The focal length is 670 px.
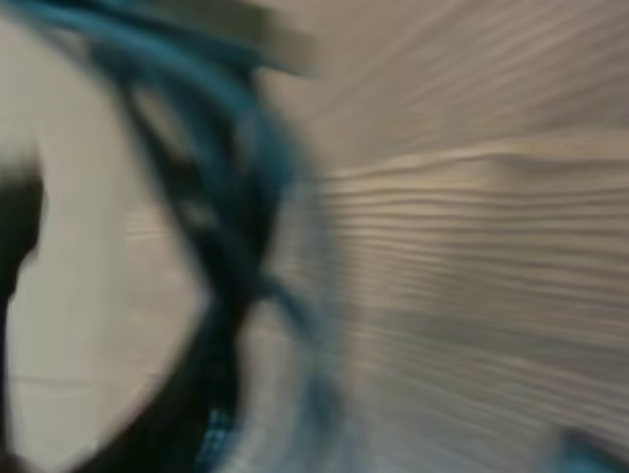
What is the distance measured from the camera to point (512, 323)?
0.841ft

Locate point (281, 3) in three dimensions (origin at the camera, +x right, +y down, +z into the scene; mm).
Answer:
(-25, -170, 482)

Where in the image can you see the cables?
[196, 73]

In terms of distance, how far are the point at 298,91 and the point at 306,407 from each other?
0.20 meters

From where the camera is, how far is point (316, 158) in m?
0.41

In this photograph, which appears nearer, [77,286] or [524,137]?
[524,137]

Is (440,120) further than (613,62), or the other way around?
(440,120)

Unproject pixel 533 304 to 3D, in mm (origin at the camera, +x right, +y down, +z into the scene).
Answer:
(77, 24, 249)

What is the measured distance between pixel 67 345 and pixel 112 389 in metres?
0.09

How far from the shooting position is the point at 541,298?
24.6cm

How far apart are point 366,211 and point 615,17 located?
6.06 inches

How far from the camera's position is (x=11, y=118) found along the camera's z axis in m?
0.81

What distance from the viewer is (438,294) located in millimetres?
295

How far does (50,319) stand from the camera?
83.2 cm

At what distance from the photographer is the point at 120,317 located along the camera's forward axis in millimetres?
826

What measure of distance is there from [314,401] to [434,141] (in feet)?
0.53

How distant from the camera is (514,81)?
0.882 ft

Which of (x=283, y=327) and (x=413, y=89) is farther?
(x=283, y=327)
